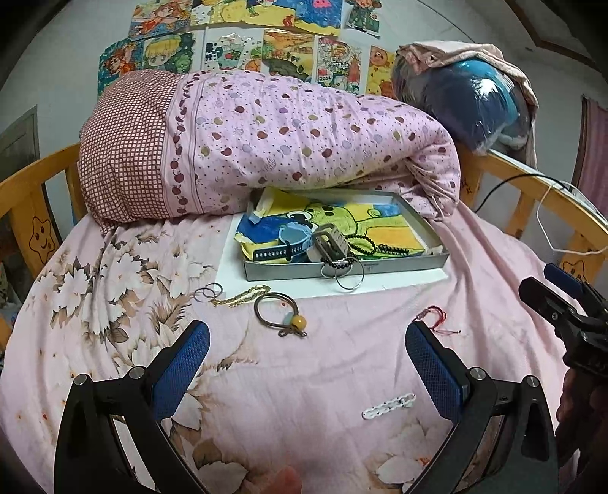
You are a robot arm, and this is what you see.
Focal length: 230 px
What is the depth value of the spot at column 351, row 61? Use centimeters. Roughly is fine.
89
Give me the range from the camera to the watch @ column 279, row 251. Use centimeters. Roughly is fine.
32
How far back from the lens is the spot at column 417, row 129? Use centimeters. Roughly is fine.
40
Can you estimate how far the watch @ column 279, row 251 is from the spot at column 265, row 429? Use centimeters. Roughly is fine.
22
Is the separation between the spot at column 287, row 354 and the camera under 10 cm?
No
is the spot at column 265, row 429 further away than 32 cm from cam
No
